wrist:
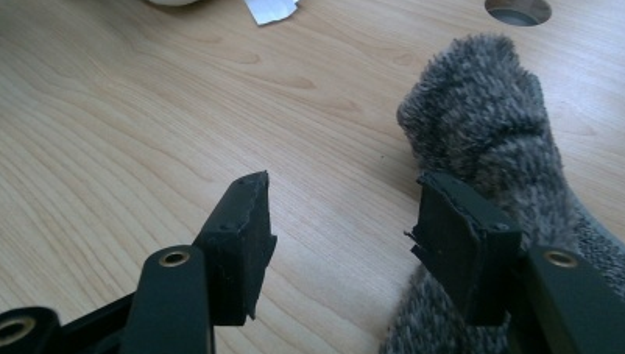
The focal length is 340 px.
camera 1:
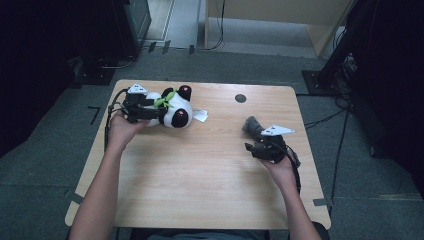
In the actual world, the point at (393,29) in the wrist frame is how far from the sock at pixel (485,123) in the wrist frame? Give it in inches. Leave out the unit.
6.3
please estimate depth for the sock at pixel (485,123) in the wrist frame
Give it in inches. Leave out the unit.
5.2
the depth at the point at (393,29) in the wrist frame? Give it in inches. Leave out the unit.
10.3
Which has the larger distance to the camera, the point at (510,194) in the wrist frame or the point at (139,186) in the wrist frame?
point at (139,186) in the wrist frame
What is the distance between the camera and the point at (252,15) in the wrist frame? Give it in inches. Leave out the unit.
11.1
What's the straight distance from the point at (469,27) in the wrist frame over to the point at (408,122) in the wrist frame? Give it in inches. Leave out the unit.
6.0
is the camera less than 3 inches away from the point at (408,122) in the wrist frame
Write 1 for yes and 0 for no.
0
